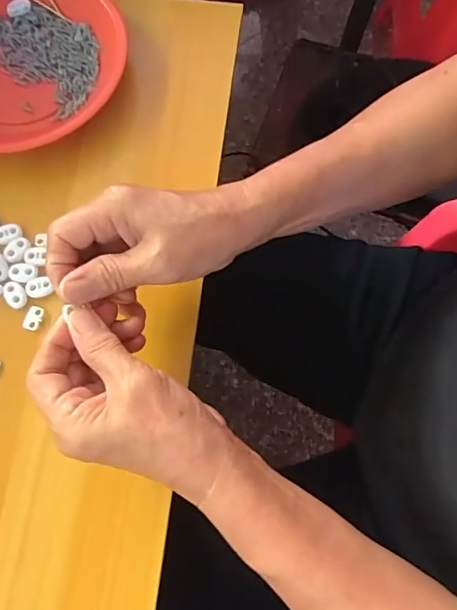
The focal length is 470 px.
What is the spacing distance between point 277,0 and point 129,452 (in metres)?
1.166

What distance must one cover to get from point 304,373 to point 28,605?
0.977ft

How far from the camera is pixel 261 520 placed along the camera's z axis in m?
0.249

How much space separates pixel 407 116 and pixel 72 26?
31.3 centimetres

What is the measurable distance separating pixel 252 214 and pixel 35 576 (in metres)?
0.281

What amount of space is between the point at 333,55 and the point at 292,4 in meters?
0.567

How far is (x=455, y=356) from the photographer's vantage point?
1.106 ft

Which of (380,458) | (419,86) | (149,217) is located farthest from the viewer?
(380,458)

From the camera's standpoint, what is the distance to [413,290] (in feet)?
1.489

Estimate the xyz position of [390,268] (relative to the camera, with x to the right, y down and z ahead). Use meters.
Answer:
(0.162, -0.037, 0.480)

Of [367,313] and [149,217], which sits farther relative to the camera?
[367,313]

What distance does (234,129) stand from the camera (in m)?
1.025

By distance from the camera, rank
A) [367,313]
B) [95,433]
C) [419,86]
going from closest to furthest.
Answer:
[95,433] < [419,86] < [367,313]

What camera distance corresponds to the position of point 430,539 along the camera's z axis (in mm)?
340

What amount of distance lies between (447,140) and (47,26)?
0.361 metres

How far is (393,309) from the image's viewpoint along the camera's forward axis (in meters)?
0.440

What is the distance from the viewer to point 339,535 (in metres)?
0.269

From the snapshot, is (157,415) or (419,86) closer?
(157,415)

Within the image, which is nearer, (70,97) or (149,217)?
(149,217)

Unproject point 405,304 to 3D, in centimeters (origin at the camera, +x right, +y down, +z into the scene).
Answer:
(16.3, -0.1, 44.4)

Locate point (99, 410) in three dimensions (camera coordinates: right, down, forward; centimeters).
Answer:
(-7.1, 5.7, 25.2)

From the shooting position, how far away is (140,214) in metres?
0.272

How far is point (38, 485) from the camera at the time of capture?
0.333 metres
